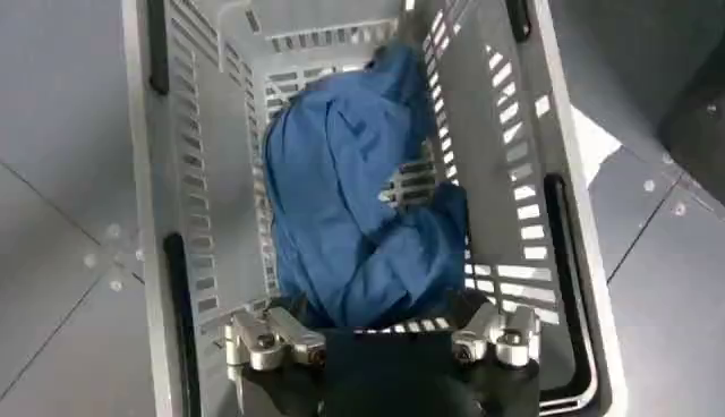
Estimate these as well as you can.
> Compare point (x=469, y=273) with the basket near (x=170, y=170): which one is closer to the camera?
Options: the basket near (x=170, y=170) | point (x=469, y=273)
the basket near (x=170, y=170)
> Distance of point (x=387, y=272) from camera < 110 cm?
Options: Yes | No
Yes
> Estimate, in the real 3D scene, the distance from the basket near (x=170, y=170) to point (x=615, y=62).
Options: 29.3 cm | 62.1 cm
62.1 cm
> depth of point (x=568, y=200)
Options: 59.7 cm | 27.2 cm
27.2 cm
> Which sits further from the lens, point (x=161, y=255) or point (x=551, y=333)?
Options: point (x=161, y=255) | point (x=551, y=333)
point (x=551, y=333)
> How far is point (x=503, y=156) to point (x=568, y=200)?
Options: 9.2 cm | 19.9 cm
9.2 cm
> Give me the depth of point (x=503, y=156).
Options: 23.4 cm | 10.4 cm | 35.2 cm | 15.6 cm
35.2 cm
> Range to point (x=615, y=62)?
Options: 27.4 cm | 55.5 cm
55.5 cm
